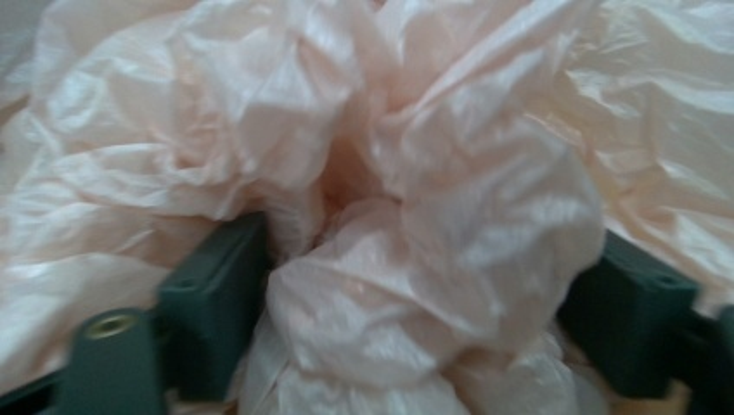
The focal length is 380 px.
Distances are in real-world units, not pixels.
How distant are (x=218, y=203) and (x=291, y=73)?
0.032 meters

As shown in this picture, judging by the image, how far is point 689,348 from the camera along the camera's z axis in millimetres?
65

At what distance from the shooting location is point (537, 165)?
0.069 meters

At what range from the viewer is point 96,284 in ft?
0.261

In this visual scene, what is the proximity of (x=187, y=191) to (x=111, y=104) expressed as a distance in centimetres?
3.0

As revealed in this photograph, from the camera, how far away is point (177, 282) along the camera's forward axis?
0.065 metres

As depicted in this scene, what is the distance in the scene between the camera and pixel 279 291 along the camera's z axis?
7.5 cm

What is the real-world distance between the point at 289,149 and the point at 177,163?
1.06 inches

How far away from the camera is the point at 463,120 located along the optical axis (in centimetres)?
6.9

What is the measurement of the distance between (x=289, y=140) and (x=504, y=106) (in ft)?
0.137

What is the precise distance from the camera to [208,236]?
80mm

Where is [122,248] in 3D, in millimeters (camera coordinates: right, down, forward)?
(-55, 9, 85)

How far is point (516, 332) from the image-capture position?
71mm

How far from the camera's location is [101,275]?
8.0 centimetres

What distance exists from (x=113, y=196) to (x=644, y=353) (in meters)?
0.111

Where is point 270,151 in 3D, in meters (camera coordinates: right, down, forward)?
(-0.019, -0.011, 0.076)

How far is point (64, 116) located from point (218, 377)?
0.073m

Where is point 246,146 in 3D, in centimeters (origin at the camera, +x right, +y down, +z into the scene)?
(-2.4, -1.2, 7.6)
